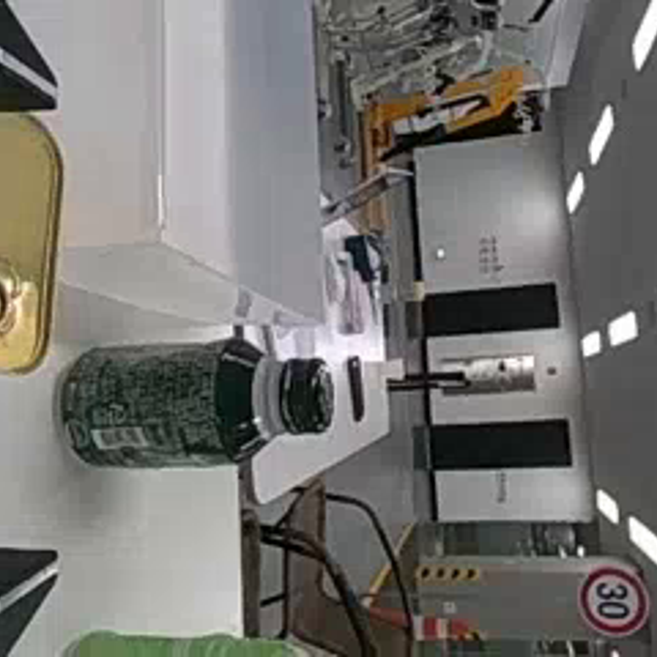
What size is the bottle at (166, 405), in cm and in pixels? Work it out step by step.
True size: about 13.4 cm
Edges: (64, 414), (331, 393)
Size in pixels = sqrt((331 - 64)^2 + (414 - 393)^2) = 268 px
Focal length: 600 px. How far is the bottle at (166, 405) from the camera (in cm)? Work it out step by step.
Distance = focal length * true size / size in pixels = 600 * 13.4 / 268 = 30.0 cm
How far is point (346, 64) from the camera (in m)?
5.01
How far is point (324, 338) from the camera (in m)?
1.23
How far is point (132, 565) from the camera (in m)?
0.35
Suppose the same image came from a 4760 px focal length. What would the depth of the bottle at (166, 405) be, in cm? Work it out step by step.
Distance = focal length * true size / size in pixels = 4760 * 13.4 / 268 = 238.0 cm
